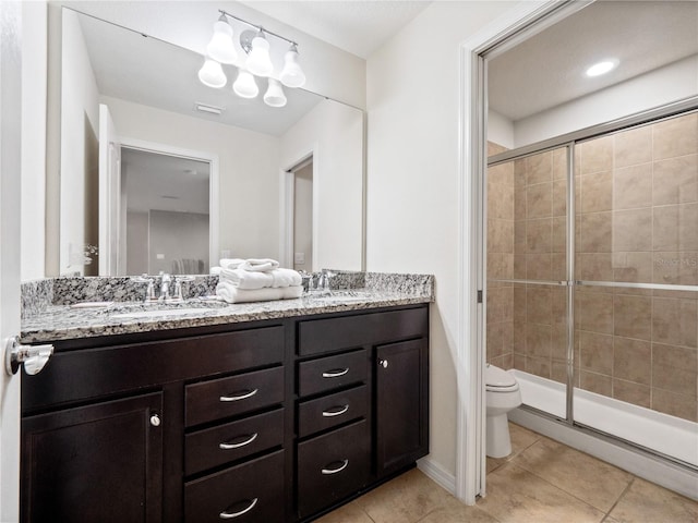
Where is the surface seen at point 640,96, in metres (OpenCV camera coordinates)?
(1.90, -1.07, 2.10)

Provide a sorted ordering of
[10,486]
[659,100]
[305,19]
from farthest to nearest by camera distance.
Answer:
[659,100], [305,19], [10,486]

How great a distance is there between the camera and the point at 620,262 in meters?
2.20

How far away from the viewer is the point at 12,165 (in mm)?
553

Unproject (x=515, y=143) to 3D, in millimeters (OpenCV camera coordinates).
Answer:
(1451, -1033, 2822)

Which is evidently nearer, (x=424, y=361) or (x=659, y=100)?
(x=424, y=361)

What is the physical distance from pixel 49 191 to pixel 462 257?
5.50 feet

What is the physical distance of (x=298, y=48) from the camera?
71.3 inches

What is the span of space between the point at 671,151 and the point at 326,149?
2.11m

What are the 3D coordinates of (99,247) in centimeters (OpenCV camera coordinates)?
(-104, -6, 135)

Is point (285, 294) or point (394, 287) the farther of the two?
point (394, 287)

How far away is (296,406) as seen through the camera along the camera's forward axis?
1185mm

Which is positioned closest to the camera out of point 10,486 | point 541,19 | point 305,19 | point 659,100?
point 10,486

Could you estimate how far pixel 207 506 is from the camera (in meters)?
1.00

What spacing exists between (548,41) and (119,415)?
8.56ft

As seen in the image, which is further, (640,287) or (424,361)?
(640,287)

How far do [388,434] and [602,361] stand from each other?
72.7 inches

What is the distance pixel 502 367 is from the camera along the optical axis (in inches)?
108

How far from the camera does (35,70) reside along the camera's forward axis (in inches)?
44.0

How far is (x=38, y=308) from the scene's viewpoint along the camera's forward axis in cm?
111

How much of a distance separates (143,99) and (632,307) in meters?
3.12

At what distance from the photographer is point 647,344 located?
2.13 m

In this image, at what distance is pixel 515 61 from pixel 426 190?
1182mm
